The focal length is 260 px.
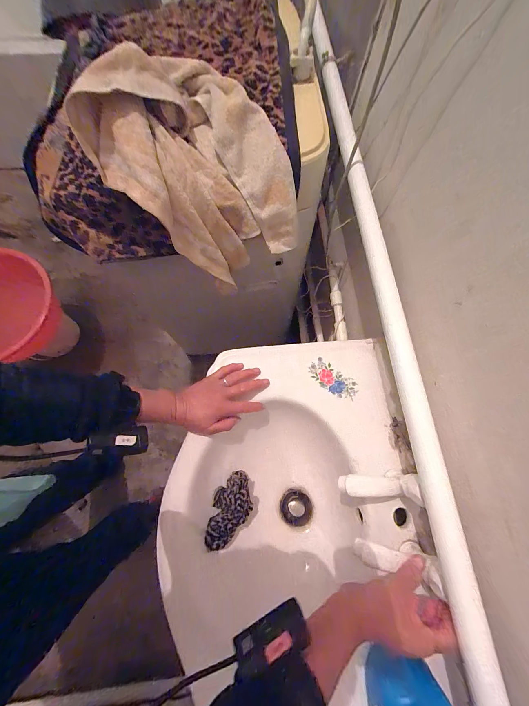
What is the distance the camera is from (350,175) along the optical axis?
0.487 m

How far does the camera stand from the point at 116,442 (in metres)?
0.339

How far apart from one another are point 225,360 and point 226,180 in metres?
0.285

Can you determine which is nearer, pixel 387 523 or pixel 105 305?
pixel 387 523

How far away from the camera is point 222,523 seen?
1.393 ft

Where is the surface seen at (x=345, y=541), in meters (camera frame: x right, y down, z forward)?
(0.144, 0.335, 0.469)

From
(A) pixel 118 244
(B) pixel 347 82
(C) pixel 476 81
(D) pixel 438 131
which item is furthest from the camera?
(B) pixel 347 82

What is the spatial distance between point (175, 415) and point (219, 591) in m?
0.276

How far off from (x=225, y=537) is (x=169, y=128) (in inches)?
25.00

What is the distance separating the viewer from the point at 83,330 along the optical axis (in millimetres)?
1205

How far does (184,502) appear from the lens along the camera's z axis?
1.375ft

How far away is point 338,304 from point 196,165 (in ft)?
1.409

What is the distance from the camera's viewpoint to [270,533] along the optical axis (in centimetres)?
48.5

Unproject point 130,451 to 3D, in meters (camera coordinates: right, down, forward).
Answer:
(-0.179, 0.132, 0.352)

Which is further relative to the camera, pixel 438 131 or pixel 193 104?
pixel 193 104

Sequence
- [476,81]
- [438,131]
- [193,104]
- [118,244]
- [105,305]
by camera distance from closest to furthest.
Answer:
[476,81] → [438,131] → [193,104] → [118,244] → [105,305]

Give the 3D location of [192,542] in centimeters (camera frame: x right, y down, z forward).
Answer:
(-11.2, 29.4, 41.0)

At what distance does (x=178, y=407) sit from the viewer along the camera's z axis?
422 mm

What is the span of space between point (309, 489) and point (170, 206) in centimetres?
54.4

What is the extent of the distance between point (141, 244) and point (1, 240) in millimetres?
1324

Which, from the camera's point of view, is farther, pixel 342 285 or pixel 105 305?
pixel 105 305

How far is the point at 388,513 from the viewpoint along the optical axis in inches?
16.05

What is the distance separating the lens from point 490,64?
27.6cm
